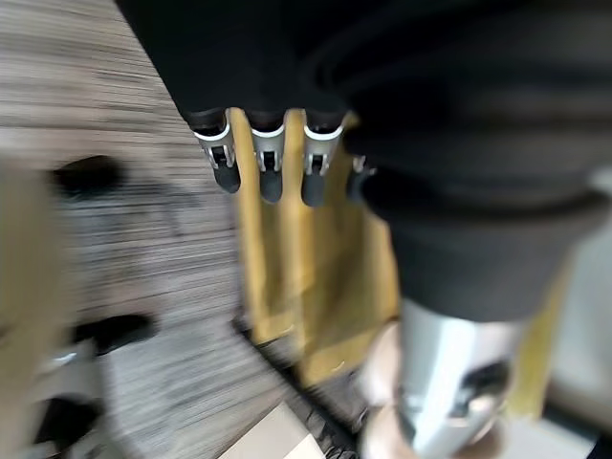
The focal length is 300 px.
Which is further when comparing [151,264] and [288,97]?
[151,264]

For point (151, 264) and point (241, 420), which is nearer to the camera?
point (151, 264)

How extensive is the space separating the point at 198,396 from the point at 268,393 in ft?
0.68

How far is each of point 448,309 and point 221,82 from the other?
0.395 ft

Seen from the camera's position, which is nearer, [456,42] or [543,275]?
[456,42]

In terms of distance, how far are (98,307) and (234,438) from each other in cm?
52.2

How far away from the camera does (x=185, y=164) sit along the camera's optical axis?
2.024 feet

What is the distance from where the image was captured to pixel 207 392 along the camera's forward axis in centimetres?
75.7

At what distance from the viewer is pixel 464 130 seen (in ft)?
0.24

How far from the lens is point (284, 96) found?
107 mm

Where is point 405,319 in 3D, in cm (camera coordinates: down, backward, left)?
(3.5, -14.4, -4.5)

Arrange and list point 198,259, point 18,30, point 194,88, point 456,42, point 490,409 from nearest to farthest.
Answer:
point 456,42 < point 194,88 < point 490,409 < point 18,30 < point 198,259

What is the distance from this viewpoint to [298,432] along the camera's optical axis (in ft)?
2.61

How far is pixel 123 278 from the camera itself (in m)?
0.59

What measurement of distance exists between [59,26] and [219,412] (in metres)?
0.87

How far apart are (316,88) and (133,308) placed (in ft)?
2.16

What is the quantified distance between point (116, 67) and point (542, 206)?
0.67 metres

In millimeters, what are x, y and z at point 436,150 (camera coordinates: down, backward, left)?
(-26, -80, -33)

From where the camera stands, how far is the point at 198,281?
0.69 meters

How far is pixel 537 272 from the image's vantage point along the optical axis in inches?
4.01

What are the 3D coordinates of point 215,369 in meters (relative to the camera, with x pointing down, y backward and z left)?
(0.309, -0.759, 0.246)

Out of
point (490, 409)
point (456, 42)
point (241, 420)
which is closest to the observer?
point (456, 42)

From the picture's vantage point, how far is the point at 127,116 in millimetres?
541
